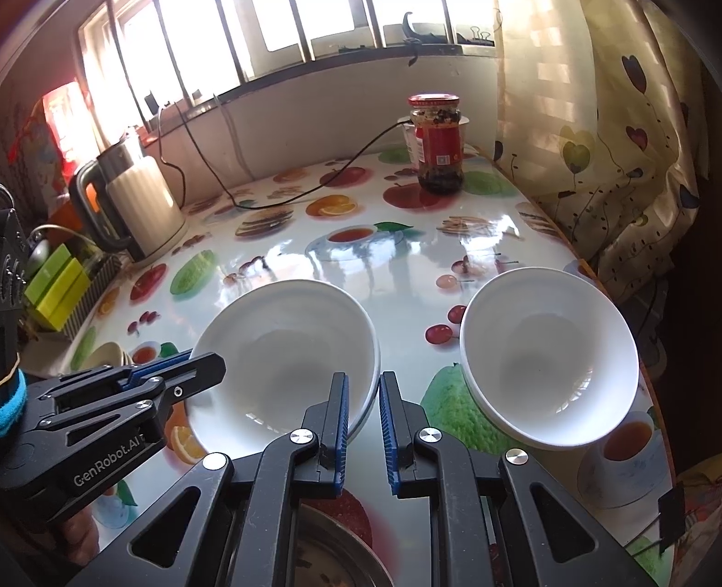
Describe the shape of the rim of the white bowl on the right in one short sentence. The bowl's rim is round.
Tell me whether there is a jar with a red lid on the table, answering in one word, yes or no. Yes
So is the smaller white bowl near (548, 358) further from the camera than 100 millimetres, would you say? yes
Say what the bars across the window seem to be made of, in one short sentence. The window bars seem to be made of metal.
